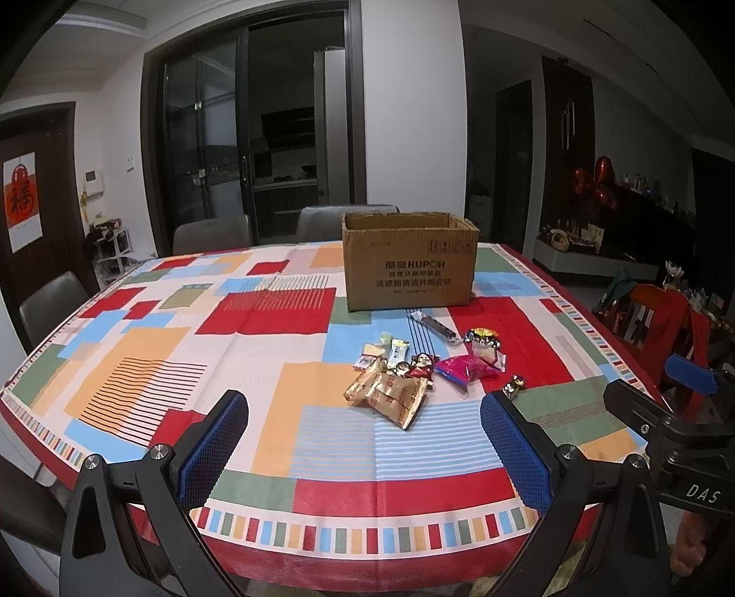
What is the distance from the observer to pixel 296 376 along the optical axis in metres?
0.37

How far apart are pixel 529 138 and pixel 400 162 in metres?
1.96

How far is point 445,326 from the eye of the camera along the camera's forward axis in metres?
0.47

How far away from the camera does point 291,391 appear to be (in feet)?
1.13

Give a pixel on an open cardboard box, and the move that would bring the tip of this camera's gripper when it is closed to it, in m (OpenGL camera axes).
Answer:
[409, 261], offset (0.077, 0.119, -0.336)

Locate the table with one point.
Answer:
(138,354)

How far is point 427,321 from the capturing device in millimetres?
457

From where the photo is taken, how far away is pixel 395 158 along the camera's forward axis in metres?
1.44

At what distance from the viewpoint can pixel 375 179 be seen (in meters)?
1.50

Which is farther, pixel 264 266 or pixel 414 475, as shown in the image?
pixel 264 266

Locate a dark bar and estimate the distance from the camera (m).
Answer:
[435, 327], 0.442 m

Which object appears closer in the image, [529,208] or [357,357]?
[357,357]

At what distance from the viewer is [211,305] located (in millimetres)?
558

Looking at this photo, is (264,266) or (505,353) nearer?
(505,353)

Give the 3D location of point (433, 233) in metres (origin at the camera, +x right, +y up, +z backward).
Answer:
(0.115, 0.129, -0.441)

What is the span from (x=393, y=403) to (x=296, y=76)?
4037 mm

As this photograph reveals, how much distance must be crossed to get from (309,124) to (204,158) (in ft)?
7.19

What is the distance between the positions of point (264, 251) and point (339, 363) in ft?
2.03

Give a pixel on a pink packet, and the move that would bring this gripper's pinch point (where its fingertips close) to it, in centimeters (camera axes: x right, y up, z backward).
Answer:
(463, 370), offset (12.4, -3.7, -20.1)

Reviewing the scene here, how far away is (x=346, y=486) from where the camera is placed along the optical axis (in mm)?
233

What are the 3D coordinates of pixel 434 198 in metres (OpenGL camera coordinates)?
(0.419, 0.678, -1.553)
